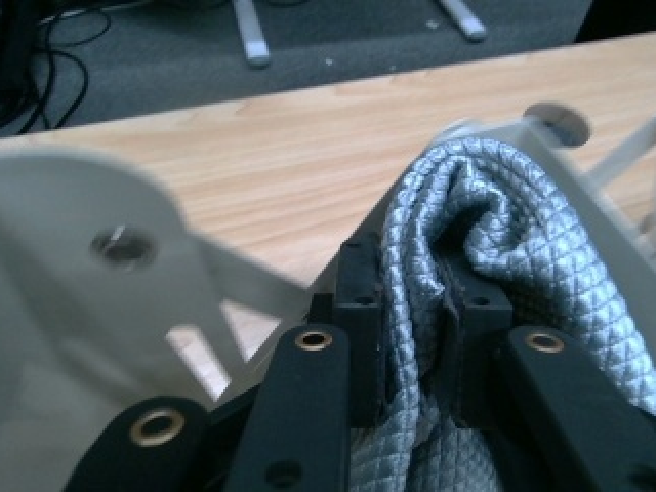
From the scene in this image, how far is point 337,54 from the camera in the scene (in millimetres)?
1412

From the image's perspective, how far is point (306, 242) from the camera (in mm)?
254

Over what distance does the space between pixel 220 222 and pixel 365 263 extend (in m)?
0.188

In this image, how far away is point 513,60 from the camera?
35.7 centimetres

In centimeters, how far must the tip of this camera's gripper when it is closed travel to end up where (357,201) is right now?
16.2

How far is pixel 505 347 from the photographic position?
68 millimetres

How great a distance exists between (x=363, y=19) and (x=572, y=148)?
1424 millimetres

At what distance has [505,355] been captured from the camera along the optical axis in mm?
67

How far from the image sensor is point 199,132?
30.4cm

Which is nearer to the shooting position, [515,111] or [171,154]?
[171,154]

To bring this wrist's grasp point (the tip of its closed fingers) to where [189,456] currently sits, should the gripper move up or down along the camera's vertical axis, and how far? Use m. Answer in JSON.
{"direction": "down", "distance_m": 0.017}

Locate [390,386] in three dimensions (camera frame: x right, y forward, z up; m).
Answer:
(0.012, 0.082, -0.026)

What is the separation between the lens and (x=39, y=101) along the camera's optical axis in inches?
49.36

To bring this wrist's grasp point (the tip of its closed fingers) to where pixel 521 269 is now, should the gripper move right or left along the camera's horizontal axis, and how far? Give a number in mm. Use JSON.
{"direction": "right", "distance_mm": 18}

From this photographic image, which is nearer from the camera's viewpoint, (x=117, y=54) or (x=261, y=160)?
(x=261, y=160)

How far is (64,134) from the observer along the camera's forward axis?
0.302 meters

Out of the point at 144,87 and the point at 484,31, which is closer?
the point at 144,87

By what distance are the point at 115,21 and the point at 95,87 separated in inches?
13.16

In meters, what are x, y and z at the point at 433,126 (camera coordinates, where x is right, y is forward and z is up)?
(0.075, 0.310, 0.085)

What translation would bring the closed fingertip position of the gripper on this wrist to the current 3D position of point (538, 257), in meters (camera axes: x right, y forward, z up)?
(0.021, -0.034, 0.006)

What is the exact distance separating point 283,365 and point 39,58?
5.425 ft

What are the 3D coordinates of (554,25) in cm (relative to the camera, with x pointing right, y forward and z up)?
(81.2, 152.9, 78.9)

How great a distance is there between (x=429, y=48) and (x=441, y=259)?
1.534 metres

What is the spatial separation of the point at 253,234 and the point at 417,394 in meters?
0.190

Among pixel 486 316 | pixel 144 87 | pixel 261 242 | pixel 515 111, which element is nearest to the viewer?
pixel 486 316

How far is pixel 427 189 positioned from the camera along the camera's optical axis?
90 millimetres

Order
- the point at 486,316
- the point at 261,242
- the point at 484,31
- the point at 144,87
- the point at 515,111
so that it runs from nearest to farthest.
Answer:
the point at 486,316 < the point at 261,242 < the point at 515,111 < the point at 144,87 < the point at 484,31
